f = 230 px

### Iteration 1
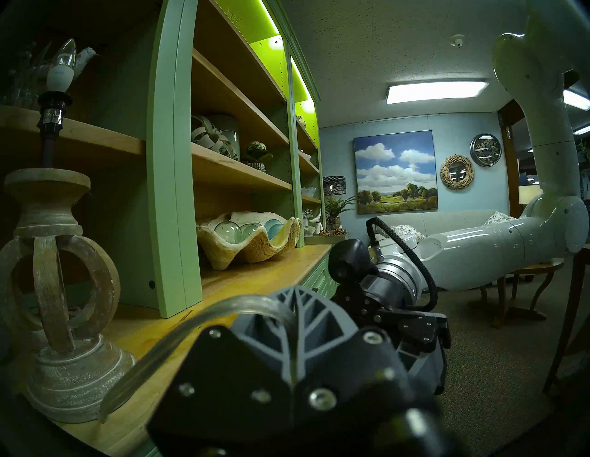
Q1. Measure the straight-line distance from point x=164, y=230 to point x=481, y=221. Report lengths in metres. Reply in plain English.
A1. Roughly 3.72m in a straight line.

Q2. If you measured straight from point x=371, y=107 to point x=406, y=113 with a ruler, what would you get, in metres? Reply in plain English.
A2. Around 0.59m, point to point.


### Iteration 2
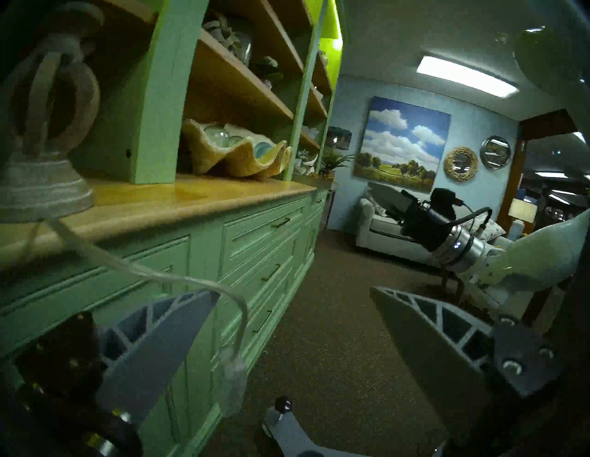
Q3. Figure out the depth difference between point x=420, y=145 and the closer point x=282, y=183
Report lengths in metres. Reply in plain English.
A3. It's 2.00m farther away.

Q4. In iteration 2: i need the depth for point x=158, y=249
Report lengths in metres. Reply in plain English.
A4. Roughly 0.30m.

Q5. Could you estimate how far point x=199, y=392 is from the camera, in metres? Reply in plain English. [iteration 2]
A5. It's about 0.52m away.

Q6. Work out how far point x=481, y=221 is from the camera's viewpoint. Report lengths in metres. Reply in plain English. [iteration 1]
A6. That's 2.79m.

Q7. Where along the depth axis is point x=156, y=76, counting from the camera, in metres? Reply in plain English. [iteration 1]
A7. Roughly 0.36m.

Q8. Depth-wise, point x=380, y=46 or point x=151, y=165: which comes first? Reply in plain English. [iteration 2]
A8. I'd say point x=151, y=165.

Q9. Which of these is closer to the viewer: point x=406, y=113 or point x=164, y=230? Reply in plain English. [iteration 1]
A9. It looks like point x=164, y=230 is nearer.

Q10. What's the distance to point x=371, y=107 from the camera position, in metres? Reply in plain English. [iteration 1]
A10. Point x=371, y=107 sits about 2.93m away.

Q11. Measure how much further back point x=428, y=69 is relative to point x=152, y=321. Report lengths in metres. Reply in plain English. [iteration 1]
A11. About 1.70m further away.

